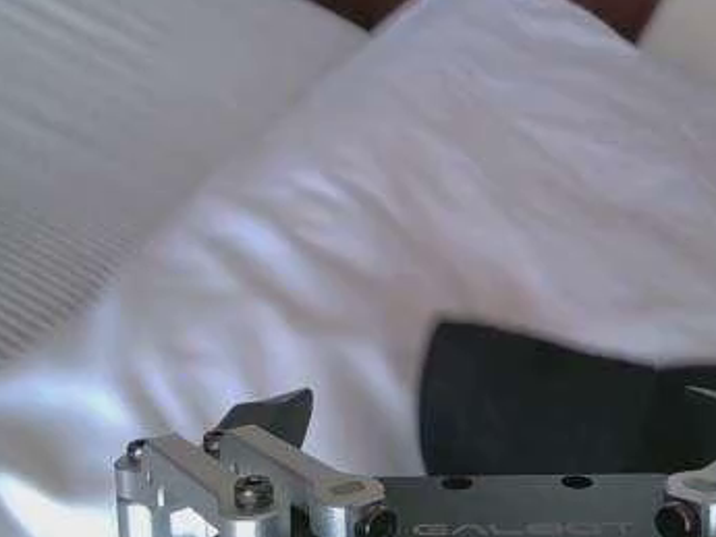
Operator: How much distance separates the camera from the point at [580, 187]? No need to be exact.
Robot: ~63 cm
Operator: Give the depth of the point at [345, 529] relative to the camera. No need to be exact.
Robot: ~13 cm
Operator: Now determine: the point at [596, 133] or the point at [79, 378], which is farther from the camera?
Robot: the point at [596, 133]
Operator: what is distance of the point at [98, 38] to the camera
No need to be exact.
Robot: ~92 cm
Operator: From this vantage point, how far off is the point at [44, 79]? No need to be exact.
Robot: ~80 cm
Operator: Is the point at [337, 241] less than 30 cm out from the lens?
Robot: no
